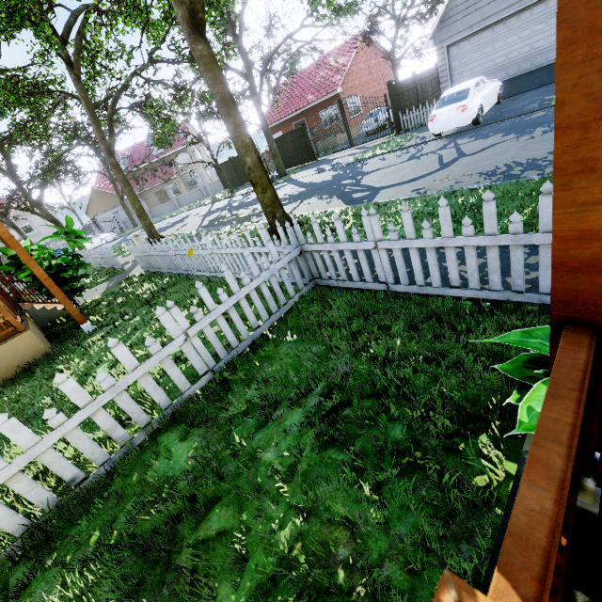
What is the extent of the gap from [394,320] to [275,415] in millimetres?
1527

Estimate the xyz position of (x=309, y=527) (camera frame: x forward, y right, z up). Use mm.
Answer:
(1914, 57, -1439)

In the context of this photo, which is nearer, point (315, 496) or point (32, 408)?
point (315, 496)

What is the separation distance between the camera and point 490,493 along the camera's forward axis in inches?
68.0

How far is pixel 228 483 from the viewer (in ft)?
7.86

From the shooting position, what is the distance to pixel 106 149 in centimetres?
1515

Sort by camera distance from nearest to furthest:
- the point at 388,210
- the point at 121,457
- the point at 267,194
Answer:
1. the point at 121,457
2. the point at 388,210
3. the point at 267,194

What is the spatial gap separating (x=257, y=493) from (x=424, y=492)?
1.18 m

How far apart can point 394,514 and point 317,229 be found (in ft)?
10.2

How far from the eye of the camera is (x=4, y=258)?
42656 mm

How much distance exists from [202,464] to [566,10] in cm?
307

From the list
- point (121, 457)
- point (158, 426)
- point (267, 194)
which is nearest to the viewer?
point (121, 457)

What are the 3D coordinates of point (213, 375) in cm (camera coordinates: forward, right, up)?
(358, -105, -89)

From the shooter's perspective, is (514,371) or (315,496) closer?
(514,371)

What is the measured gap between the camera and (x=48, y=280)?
6.55 m

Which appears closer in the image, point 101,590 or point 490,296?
point 101,590

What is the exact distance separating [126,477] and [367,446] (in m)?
2.29

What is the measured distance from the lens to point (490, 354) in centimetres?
255

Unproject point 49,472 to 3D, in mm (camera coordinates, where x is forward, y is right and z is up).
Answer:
(3279, -2741, -1870)

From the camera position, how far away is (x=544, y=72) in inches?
518

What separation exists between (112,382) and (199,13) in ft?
24.5

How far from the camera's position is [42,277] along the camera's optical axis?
21.3 feet

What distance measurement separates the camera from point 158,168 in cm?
4297
